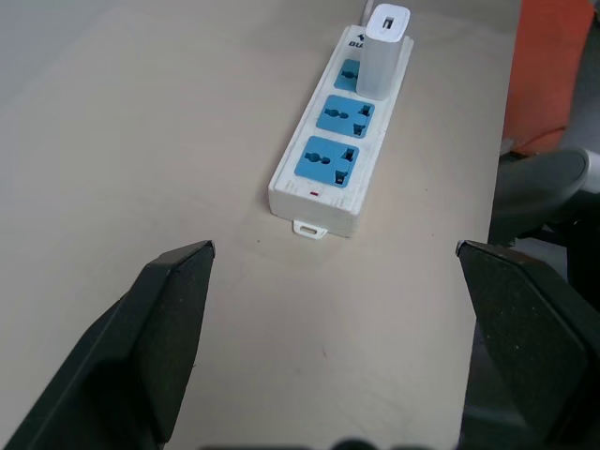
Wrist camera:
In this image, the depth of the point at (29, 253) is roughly 0.235 m.
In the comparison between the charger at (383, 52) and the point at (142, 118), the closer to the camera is the charger at (383, 52).
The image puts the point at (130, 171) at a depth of 0.267 m.
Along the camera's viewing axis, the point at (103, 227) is 0.245 m out.
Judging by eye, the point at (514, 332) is 0.077 m from the camera.
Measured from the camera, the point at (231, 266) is 0.234 m away.
